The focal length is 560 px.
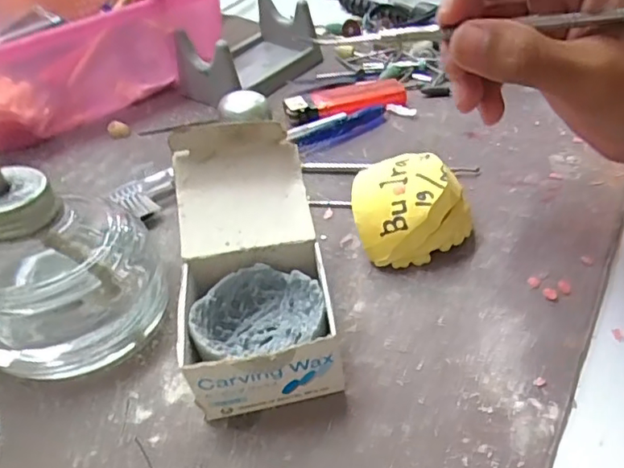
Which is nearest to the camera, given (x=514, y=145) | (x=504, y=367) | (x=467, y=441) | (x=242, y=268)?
(x=467, y=441)

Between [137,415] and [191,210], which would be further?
[191,210]

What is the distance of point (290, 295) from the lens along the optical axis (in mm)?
240

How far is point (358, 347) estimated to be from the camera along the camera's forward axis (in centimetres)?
23.6

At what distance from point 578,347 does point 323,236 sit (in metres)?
0.137

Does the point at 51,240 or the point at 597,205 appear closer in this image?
the point at 51,240

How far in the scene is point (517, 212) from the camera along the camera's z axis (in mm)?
289

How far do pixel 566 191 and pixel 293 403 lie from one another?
0.196 meters

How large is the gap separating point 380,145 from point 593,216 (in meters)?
0.137

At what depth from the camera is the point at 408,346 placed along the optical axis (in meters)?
0.232

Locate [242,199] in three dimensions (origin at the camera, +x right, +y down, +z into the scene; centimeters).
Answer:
(-2.7, -1.3, 25.2)

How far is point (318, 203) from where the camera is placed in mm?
312

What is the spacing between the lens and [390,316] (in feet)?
0.807

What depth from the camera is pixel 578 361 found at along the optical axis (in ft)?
0.705

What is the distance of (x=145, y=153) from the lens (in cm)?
36.8

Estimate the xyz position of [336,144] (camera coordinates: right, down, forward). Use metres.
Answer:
(0.018, -0.053, 0.354)

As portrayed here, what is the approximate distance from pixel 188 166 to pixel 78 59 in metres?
0.154

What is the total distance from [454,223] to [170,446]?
15.5 centimetres

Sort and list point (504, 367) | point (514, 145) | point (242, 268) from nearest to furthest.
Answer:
point (504, 367) → point (242, 268) → point (514, 145)

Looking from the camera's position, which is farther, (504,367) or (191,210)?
(191,210)

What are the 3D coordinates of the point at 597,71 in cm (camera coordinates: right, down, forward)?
(10.8, -6.2, 20.0)

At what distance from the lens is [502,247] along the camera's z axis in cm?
27.2
